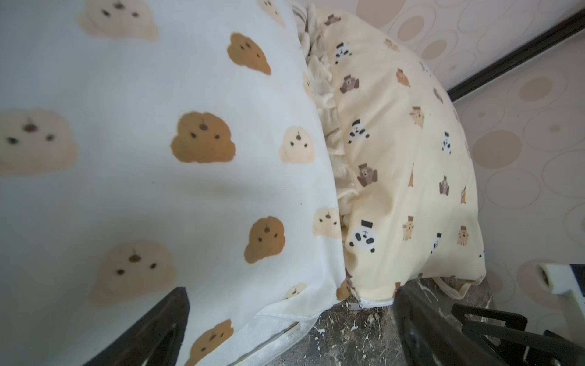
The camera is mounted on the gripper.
the point at (x=187, y=166) depth from viewpoint: 127 millimetres
the point at (x=203, y=19) z-depth: 148 millimetres
deeper of the point at (x=373, y=283) and the point at (x=464, y=198): The point at (x=464, y=198)
camera-to-point at (x=84, y=212) distance: 103 millimetres
the point at (x=482, y=54) observed depth: 584 millimetres
the point at (x=396, y=333) camera range: 319 millimetres
distance from the point at (x=187, y=166) to the point at (x=464, y=198): 422 millimetres
